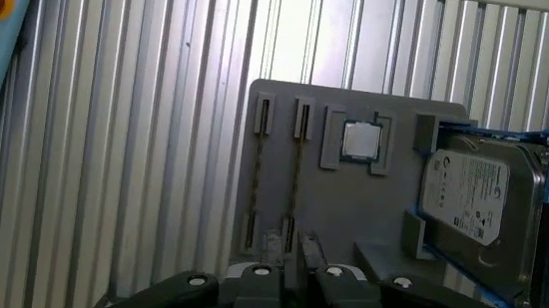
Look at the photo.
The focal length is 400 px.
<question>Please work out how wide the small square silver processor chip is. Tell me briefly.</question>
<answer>It's about 3.2 centimetres across.</answer>
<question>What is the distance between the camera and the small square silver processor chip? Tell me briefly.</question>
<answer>Close to 35.9 centimetres.</answer>
